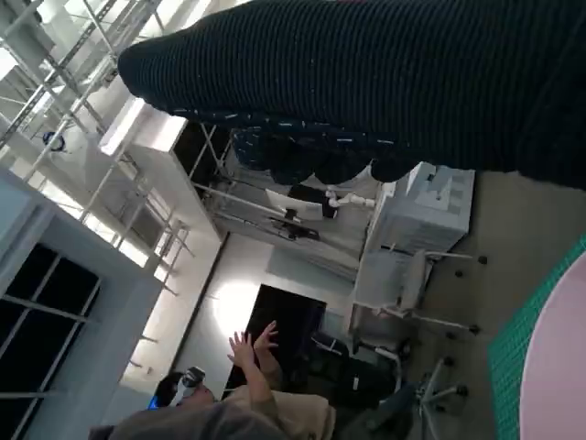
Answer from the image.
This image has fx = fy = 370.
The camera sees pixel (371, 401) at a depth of 101.3 in.
